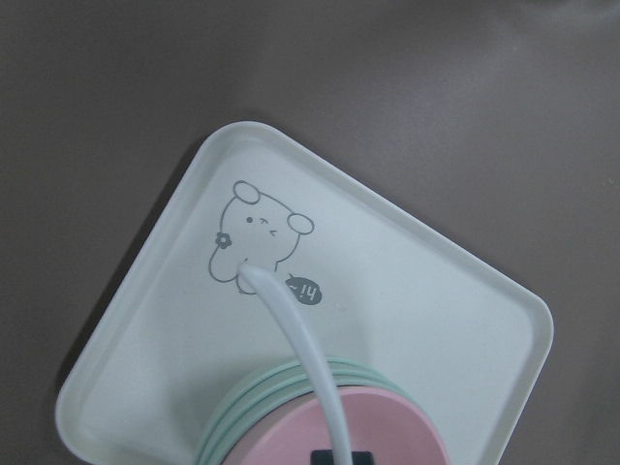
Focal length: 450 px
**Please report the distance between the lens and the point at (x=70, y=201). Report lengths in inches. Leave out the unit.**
10.3

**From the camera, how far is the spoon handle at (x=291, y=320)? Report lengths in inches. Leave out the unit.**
11.9

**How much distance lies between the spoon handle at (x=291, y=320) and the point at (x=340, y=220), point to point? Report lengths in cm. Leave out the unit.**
7.6

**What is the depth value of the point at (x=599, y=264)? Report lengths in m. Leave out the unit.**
0.392

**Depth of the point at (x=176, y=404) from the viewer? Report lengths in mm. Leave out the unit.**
282

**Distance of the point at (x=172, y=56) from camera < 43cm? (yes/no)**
Yes

